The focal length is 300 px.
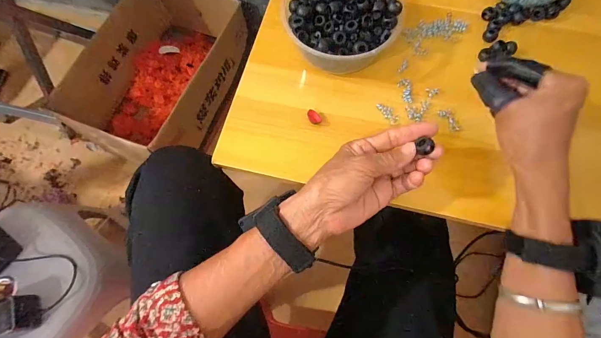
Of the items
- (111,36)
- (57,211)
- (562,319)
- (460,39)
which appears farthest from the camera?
(111,36)

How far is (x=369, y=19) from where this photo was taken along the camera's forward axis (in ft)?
1.146

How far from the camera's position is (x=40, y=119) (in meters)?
0.961

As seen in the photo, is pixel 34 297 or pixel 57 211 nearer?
pixel 34 297

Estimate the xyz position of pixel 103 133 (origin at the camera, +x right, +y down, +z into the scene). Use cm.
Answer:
(-57.0, -10.1, 87.8)

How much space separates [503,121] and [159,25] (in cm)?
98.5

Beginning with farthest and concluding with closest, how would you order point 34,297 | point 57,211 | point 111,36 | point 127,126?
point 127,126 > point 111,36 > point 57,211 > point 34,297

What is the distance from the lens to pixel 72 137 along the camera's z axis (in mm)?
916

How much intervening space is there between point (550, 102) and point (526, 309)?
18.0 centimetres

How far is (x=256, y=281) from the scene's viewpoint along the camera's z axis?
0.274 metres

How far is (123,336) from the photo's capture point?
0.259 m

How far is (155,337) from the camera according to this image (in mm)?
258

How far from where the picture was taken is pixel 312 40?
1.154 ft

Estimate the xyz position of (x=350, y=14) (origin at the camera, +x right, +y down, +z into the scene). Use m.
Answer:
(0.060, -0.182, 0.351)

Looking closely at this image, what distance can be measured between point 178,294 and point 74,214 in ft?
1.574

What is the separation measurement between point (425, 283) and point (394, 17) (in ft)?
1.160

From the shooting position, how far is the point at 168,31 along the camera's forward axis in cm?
94.6

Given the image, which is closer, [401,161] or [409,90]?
[401,161]

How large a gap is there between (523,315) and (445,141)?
189 mm

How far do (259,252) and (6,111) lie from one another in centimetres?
113.4

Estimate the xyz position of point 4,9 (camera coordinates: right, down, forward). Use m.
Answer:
(-0.760, -0.409, 0.783)

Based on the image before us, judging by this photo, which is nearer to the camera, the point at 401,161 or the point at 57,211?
the point at 401,161

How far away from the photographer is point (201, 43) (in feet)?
3.266
